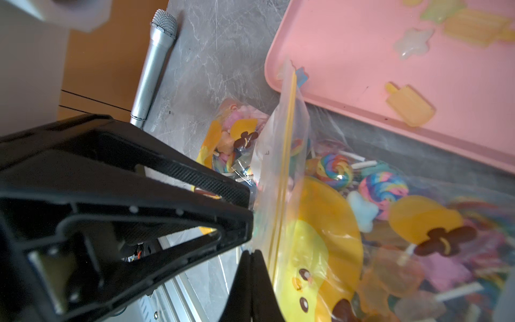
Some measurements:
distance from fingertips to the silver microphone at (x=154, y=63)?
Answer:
Estimated at 41.6 centimeters.
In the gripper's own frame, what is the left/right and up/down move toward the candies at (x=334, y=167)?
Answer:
Move the gripper 5.9 centimeters right and 2.3 centimeters up.
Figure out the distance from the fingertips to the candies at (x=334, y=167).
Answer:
Around 8.2 centimeters to the candies at (x=334, y=167).
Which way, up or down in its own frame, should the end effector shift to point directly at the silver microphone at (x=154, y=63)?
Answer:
Move the gripper up.
